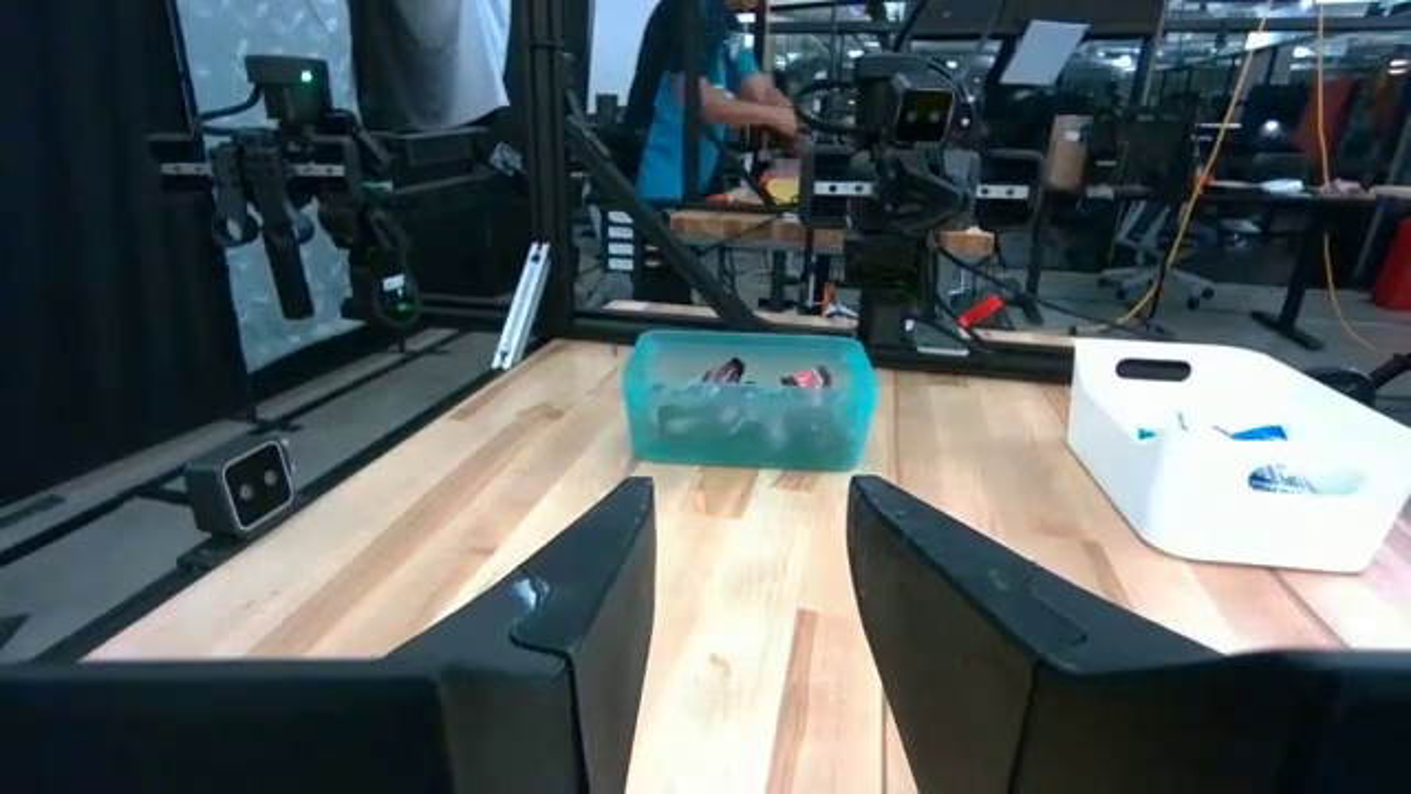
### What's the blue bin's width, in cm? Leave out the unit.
17.2

